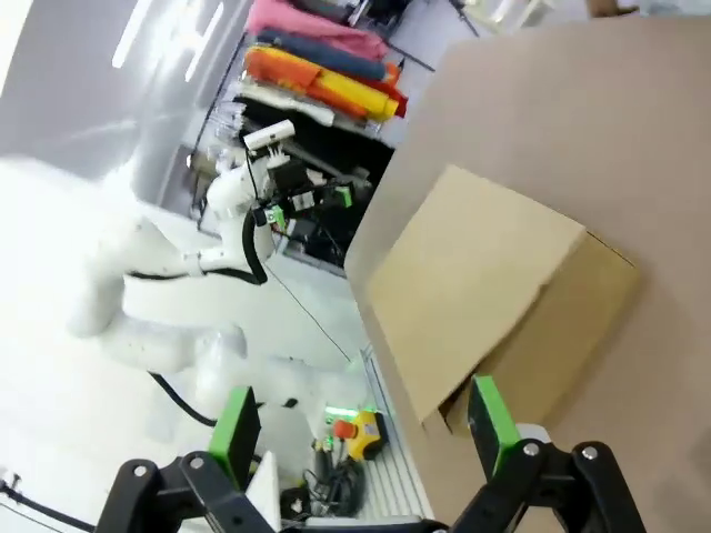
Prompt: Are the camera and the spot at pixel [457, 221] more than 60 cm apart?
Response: No.

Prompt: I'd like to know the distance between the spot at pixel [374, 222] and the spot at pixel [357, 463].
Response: Approx. 54.9 cm.

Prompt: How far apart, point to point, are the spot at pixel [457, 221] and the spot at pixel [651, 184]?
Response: Approx. 18.9 cm.

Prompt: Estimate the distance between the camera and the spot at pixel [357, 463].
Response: Approx. 85.8 cm.

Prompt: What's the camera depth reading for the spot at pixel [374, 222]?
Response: Approx. 88.2 cm.

